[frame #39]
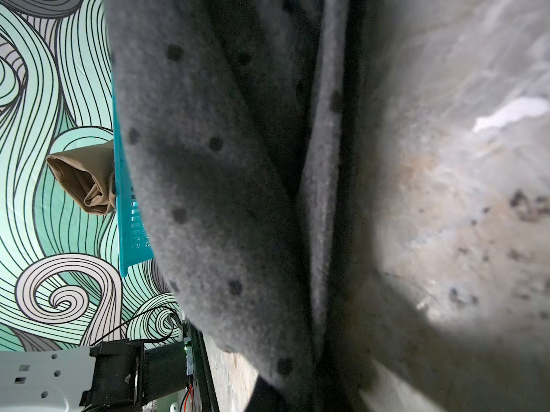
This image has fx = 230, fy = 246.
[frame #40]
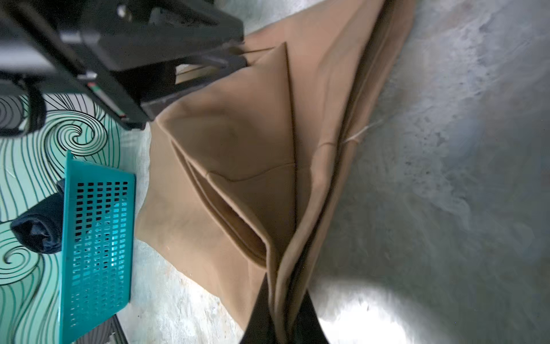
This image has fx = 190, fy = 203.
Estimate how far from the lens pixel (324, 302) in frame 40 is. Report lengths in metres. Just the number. 0.113
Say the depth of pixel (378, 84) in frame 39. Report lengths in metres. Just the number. 0.064
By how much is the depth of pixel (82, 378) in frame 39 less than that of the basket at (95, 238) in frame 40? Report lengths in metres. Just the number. 0.065
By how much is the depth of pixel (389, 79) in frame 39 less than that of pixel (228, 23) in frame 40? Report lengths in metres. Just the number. 0.062
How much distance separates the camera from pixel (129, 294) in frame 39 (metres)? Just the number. 0.663
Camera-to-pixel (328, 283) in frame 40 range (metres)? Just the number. 0.112
